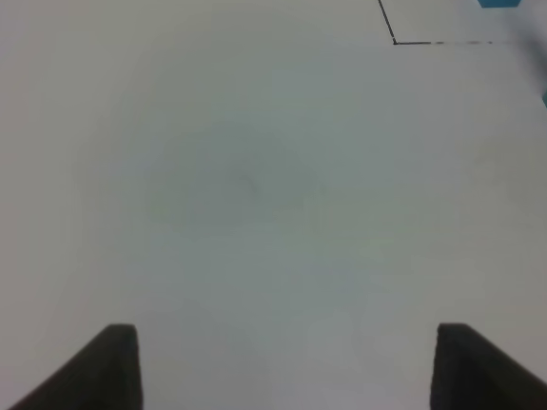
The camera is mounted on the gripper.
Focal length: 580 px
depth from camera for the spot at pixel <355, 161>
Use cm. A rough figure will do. Depth: 45 centimeters.
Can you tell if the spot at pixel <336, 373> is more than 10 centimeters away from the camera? yes
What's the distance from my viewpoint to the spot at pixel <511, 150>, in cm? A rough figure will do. Depth: 48 centimeters.
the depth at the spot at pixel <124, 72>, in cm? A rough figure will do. It's 49 centimeters away.
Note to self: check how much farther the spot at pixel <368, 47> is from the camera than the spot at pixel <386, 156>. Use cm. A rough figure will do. 7 centimeters behind.
